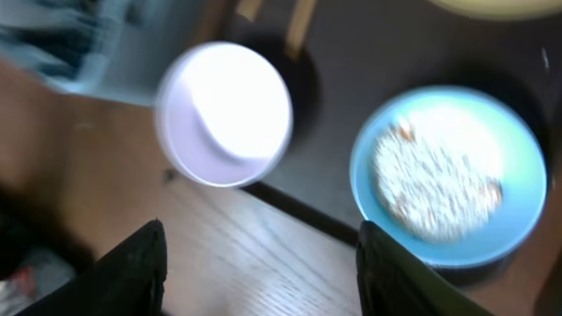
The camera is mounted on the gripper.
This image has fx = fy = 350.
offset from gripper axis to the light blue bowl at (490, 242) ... 6 inches to the right; 4 inches down
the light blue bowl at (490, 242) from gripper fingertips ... 9 inches
